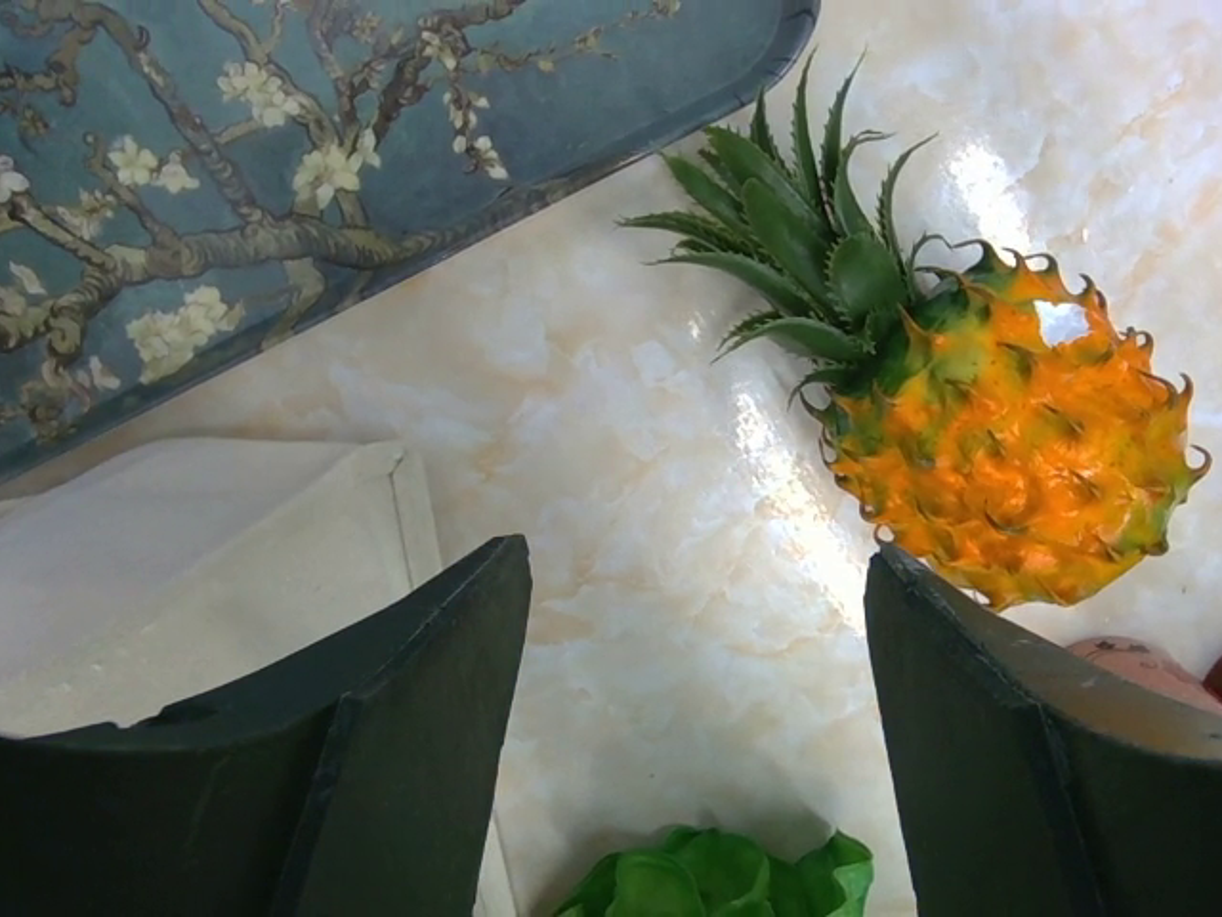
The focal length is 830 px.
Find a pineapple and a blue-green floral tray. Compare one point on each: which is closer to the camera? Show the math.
Pineapple: pixel (1005, 425), depth ≈ 22.5 cm
Blue-green floral tray: pixel (218, 161), depth ≈ 28.5 cm
Comparison: 22.5 < 28.5
Closer: pineapple
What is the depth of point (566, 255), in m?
0.303
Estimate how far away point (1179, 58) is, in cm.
30.0
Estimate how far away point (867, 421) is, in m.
0.248
